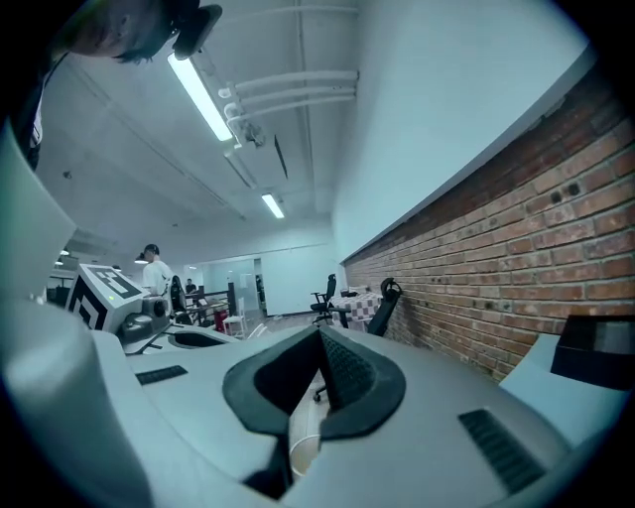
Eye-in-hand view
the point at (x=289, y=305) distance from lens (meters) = 4.42
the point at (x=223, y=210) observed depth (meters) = 4.05
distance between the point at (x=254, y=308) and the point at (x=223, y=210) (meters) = 3.28
